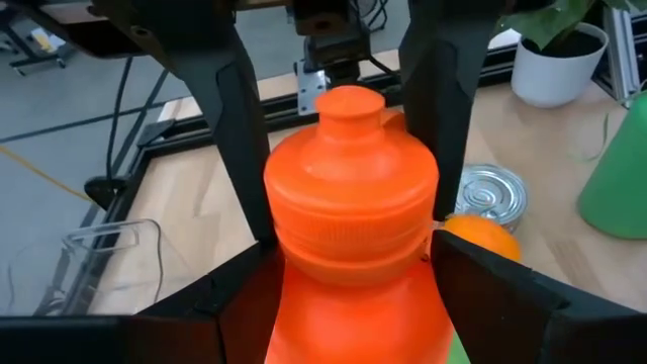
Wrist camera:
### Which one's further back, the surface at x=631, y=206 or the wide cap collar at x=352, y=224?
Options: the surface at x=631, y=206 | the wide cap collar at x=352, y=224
the surface at x=631, y=206

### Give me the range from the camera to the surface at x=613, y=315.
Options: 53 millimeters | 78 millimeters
53 millimeters

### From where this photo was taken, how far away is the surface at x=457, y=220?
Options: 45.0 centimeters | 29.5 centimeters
29.5 centimeters

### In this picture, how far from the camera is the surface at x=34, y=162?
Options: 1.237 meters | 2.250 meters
2.250 meters

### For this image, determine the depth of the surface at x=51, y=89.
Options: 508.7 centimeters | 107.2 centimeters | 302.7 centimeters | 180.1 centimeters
302.7 centimeters

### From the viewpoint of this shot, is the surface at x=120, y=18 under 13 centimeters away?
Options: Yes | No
Yes

